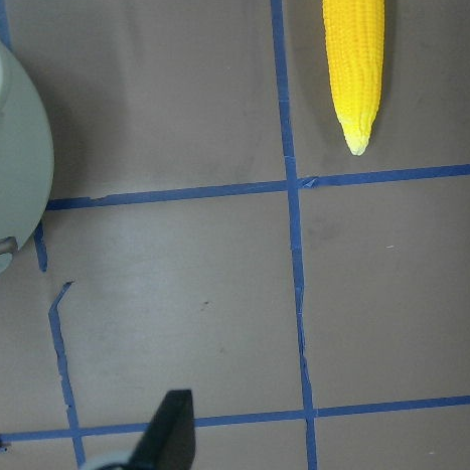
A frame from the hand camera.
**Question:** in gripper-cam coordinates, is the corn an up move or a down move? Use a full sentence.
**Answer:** Judging by the wrist camera, the tool tip reaches alignment with the corn by moving up.

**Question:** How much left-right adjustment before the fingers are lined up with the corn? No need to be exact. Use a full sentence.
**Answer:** In the left-right direction, the corn is displaced from the claw by 3 centimeters right.

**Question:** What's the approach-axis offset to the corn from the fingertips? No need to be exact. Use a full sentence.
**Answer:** In the gripper's forward direction, the gap from the tips to the corn measures 23 centimeters.

